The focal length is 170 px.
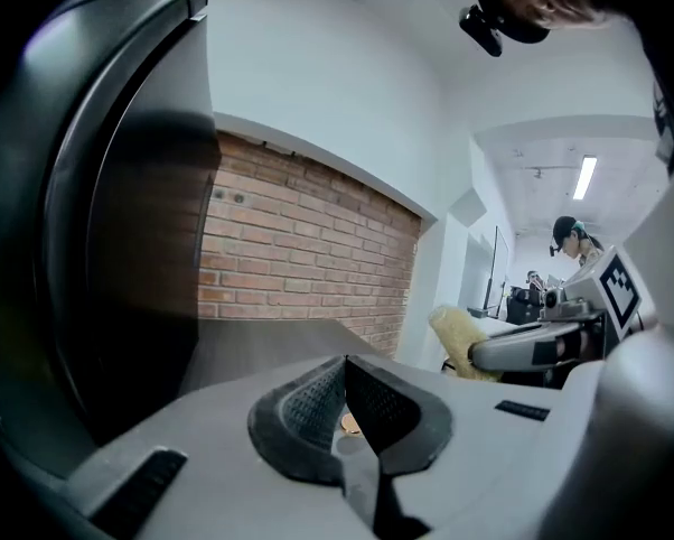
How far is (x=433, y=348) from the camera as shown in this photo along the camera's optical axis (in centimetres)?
103.2

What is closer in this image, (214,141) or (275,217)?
(214,141)

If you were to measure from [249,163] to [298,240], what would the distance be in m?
0.359

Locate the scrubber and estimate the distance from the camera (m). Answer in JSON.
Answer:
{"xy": [460, 334], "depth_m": 0.124}

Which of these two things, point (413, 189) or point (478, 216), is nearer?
point (413, 189)

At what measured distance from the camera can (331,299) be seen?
31.41 inches

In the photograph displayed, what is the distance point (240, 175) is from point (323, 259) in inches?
18.70

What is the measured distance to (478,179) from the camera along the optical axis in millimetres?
848

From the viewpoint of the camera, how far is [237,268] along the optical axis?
574 millimetres

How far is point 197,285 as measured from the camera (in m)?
0.343

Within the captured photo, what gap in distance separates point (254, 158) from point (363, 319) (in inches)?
36.40

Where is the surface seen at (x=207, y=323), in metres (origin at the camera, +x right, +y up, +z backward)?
(-0.450, -0.183, -0.494)

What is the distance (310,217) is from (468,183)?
980 mm

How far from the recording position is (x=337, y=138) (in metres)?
0.557

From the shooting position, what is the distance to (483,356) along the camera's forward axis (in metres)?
0.107

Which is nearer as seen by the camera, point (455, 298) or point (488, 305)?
point (455, 298)

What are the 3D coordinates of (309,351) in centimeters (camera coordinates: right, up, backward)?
(-8.4, -24.5, -47.8)

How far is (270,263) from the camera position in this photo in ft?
2.084
